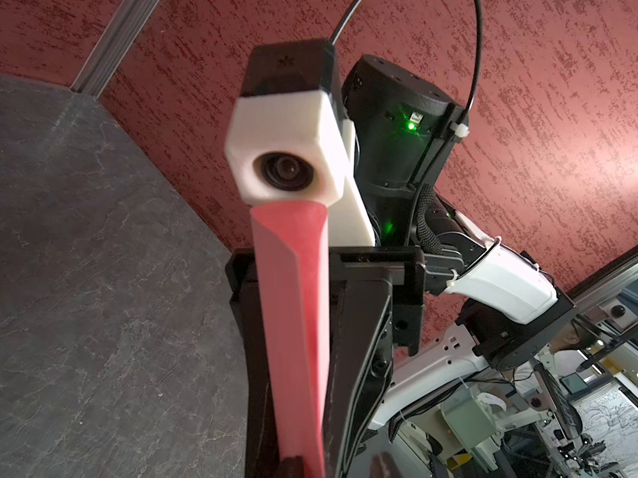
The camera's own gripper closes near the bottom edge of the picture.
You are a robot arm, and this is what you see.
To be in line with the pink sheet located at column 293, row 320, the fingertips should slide 1.3 cm to the left.
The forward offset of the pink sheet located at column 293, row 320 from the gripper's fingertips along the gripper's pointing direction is 1.6 cm.
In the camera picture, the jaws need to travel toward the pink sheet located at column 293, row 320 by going up.
